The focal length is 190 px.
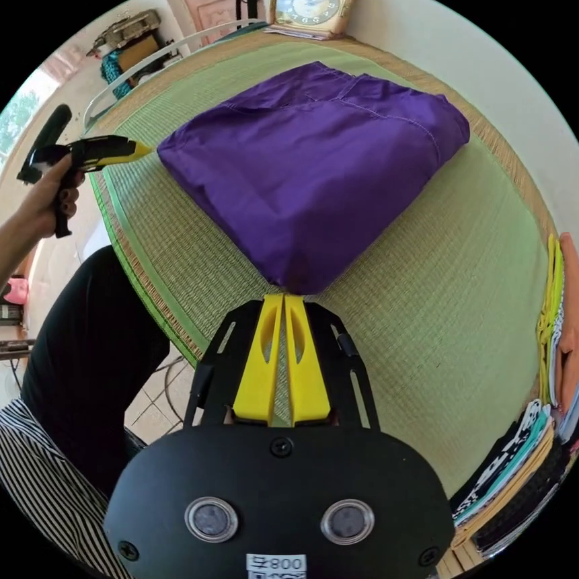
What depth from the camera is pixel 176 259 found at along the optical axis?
165mm

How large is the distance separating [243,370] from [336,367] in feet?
0.126

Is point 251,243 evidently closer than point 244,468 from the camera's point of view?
No

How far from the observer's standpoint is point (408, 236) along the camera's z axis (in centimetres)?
17.4

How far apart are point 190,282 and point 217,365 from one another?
0.118 metres

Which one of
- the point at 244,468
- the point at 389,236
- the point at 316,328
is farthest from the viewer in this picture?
the point at 389,236

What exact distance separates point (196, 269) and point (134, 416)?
117.7cm

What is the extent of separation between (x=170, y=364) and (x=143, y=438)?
60.0 centimetres

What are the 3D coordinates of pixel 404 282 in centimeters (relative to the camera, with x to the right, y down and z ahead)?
(11.3, -0.8, 16.6)

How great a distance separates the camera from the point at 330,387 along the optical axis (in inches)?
2.56

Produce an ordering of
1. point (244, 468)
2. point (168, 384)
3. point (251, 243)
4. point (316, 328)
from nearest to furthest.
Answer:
point (244, 468) → point (316, 328) → point (251, 243) → point (168, 384)

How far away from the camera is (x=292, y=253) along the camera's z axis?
0.398ft

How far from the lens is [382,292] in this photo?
0.541 ft

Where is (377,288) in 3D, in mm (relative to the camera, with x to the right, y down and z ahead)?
(82, -1, 165)

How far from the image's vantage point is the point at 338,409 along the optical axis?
57 millimetres

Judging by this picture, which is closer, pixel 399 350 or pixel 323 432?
pixel 323 432

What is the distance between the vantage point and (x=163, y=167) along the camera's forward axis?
18.9 centimetres

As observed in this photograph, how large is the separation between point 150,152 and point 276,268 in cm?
29.1

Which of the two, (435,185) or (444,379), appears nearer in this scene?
(444,379)

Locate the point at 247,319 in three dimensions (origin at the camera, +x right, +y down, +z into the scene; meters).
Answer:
(-0.021, 0.015, 0.094)

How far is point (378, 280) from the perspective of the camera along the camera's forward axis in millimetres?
167

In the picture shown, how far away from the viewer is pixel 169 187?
182mm

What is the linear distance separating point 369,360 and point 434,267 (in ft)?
0.405
